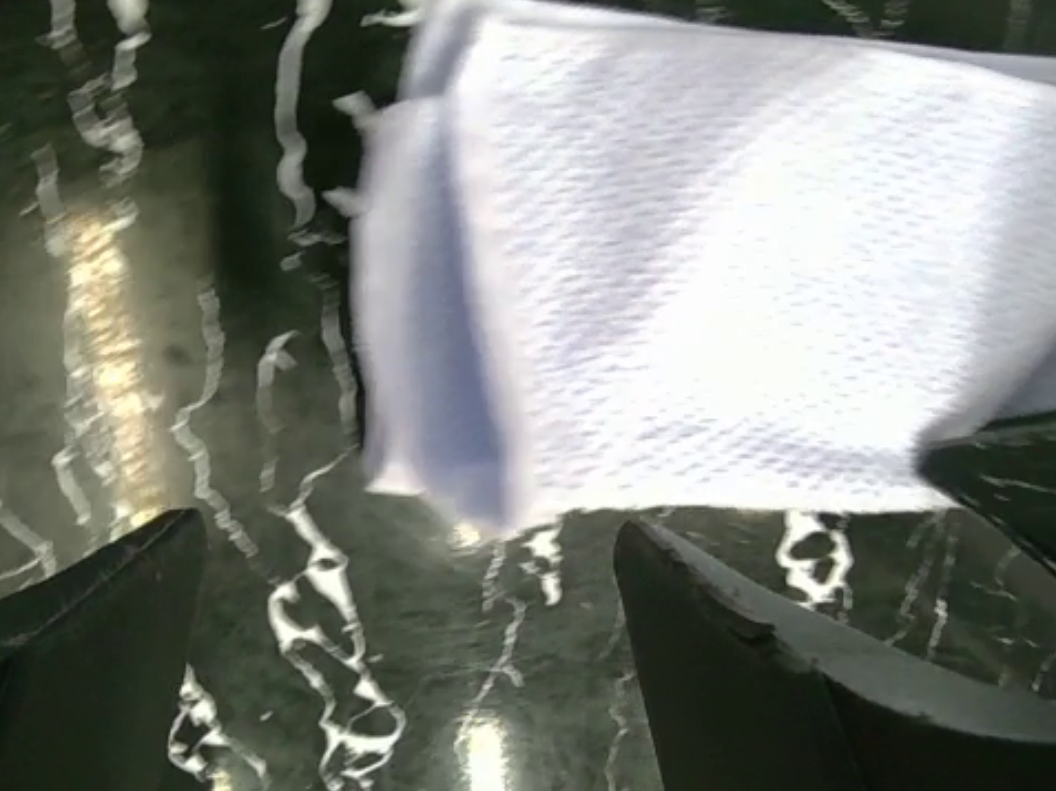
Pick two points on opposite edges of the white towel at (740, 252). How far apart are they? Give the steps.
Real span ≈ 12.5 cm
Opposite edges: (740, 32), (740, 506)
Span in pixels = 506 − 32 = 474 px
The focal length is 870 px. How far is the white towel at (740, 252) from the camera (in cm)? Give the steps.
Distance from the camera = focal length × real span / span in pixels = 870 × 12.5 / 474 = 22.9 cm
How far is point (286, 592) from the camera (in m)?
0.26
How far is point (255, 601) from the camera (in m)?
0.26
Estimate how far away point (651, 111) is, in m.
0.21
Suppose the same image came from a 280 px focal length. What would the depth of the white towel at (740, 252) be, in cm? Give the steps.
Distance from the camera = focal length × real span / span in pixels = 280 × 12.5 / 474 = 7.4 cm
